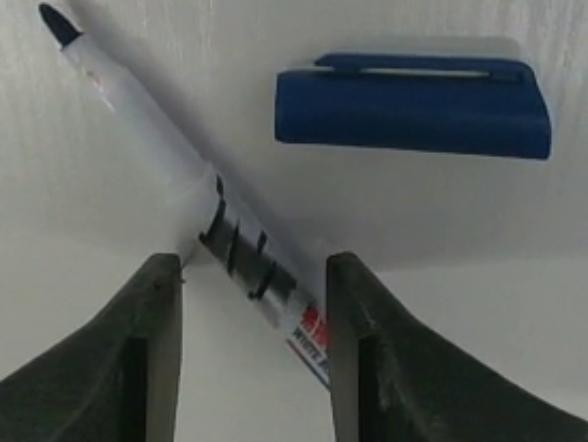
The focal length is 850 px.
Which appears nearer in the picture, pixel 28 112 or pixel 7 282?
pixel 28 112

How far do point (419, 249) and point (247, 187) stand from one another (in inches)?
1.27

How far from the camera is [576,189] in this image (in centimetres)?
14.0

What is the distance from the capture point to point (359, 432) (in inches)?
3.72

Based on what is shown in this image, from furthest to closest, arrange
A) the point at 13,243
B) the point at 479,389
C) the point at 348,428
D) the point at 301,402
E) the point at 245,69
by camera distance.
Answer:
the point at 301,402, the point at 13,243, the point at 245,69, the point at 348,428, the point at 479,389

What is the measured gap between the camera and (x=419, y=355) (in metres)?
0.098

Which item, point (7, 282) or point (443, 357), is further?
point (7, 282)

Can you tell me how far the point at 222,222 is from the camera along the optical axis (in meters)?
0.139

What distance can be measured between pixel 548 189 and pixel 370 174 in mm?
29

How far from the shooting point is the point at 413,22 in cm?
12.3

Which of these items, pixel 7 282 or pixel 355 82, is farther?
pixel 7 282

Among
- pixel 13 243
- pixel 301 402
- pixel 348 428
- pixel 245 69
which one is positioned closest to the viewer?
pixel 348 428

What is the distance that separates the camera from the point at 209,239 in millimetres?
142

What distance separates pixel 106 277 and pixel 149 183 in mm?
23

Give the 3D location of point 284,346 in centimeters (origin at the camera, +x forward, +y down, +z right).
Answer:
(16.4, 2.4, -0.2)

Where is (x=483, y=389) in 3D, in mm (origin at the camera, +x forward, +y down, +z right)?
(87, 17, 19)

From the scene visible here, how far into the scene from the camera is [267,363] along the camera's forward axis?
0.167m

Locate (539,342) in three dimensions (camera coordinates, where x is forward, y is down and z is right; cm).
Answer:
(16.1, 2.3, 4.6)

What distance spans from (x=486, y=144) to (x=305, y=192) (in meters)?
0.032

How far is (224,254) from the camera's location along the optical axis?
0.143m

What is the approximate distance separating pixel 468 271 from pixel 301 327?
3.1 cm

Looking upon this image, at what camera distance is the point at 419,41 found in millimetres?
125
